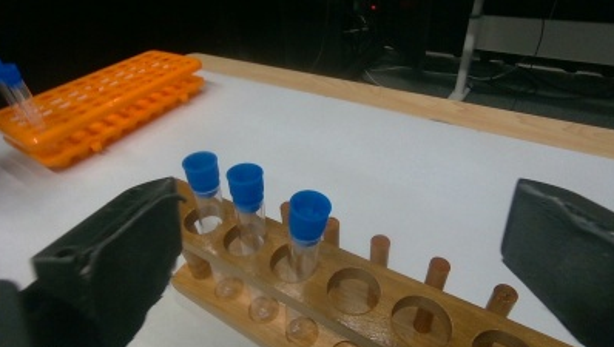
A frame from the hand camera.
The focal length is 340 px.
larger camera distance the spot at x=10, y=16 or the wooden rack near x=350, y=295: the spot at x=10, y=16
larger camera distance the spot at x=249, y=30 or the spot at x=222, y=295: the spot at x=249, y=30
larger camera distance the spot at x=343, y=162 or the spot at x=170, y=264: the spot at x=343, y=162
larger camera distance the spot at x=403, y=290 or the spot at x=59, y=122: the spot at x=59, y=122
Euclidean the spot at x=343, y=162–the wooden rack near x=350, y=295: 20 cm
